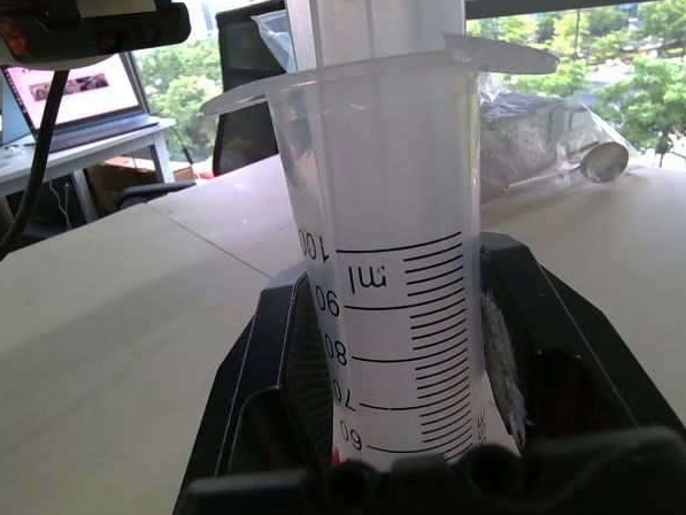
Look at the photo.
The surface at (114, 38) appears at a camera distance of 11 cm.
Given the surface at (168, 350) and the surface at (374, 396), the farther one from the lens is the surface at (168, 350).
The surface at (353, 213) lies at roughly 8 cm from the camera.
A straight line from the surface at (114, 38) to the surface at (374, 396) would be 11 cm long.
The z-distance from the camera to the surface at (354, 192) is 7 cm.
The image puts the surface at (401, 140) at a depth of 7 cm.
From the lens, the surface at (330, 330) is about 9 cm away.
